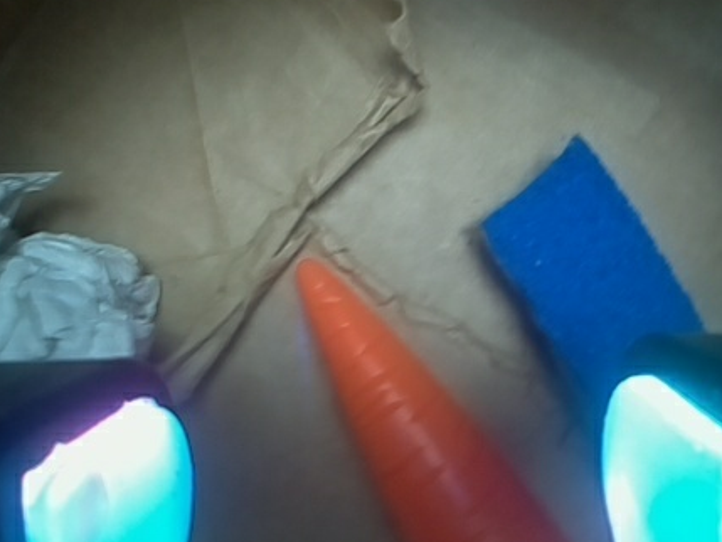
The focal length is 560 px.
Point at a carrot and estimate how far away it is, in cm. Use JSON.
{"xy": [477, 534], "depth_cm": 10.1}
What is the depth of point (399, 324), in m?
0.126
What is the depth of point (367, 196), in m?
0.130
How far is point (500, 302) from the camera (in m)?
0.126
